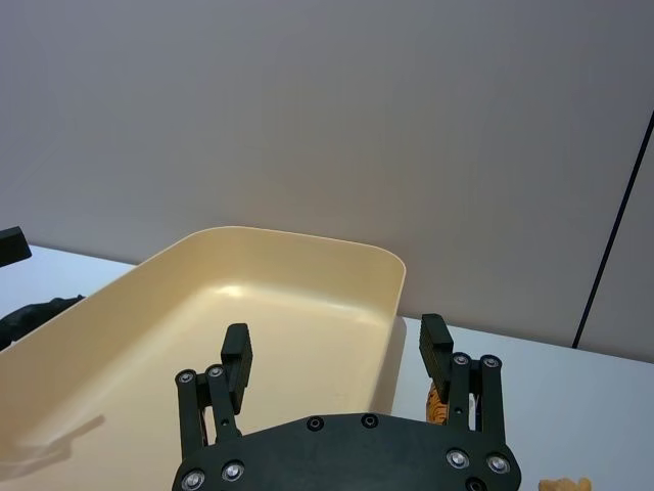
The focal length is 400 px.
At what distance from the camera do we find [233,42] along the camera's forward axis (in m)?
0.376

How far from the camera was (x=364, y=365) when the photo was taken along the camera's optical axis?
37.9cm

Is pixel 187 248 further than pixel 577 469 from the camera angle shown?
Yes

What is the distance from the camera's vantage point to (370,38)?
33.8cm

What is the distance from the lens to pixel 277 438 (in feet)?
0.363

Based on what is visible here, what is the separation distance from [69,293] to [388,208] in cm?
39.4

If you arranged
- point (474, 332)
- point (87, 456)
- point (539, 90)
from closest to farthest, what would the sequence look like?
point (87, 456) < point (539, 90) < point (474, 332)

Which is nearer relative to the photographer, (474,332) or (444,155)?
(444,155)

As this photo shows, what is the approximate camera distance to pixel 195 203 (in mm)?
481

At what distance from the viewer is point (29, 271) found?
52.5cm

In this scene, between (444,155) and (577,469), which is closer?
(577,469)

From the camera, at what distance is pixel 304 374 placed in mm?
373

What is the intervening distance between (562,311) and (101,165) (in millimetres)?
548

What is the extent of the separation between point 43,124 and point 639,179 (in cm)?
63.0

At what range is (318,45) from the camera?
0.354m

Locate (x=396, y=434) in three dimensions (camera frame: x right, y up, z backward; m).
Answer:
(0.020, -0.052, -0.110)

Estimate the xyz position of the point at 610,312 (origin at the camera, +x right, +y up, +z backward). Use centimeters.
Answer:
(27.4, -6.4, -38.2)

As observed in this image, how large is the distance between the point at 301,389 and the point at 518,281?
0.236 meters

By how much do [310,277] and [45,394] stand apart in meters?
0.264

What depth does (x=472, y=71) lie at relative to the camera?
325mm

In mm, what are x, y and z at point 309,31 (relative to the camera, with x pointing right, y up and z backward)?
(-13, 188, -351)

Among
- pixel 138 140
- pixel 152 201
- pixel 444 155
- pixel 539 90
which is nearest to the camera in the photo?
pixel 539 90
